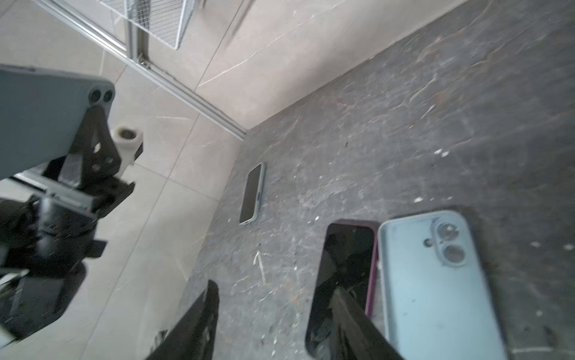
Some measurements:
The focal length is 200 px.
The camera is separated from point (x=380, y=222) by 23.4 centimeters.
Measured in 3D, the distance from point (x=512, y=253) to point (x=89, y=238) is 43.9 centimeters.
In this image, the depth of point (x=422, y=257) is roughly 18.8 centimeters.
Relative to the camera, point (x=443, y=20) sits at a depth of 27.7 centimeters.
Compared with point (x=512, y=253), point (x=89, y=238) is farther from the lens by 12.0 centimeters.
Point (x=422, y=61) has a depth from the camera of 27.8 centimeters.
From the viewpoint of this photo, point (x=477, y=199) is 17.5 centimeters away.
